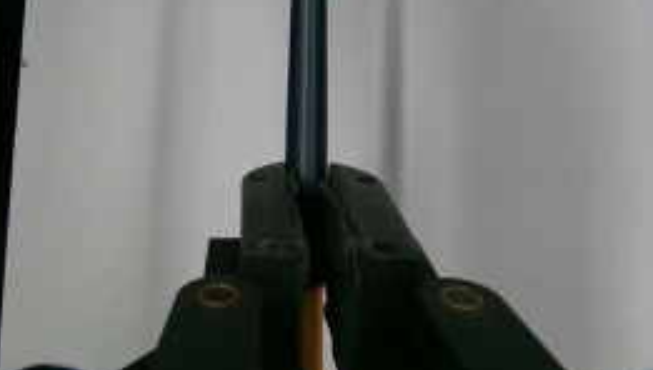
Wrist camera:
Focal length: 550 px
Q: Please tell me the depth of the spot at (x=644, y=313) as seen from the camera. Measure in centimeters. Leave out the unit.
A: 21.8
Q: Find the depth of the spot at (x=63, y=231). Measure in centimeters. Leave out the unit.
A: 19.6
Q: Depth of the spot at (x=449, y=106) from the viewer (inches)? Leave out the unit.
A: 8.6
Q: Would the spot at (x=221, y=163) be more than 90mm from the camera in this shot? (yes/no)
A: Yes.
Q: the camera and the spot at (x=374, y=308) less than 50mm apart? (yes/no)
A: No.
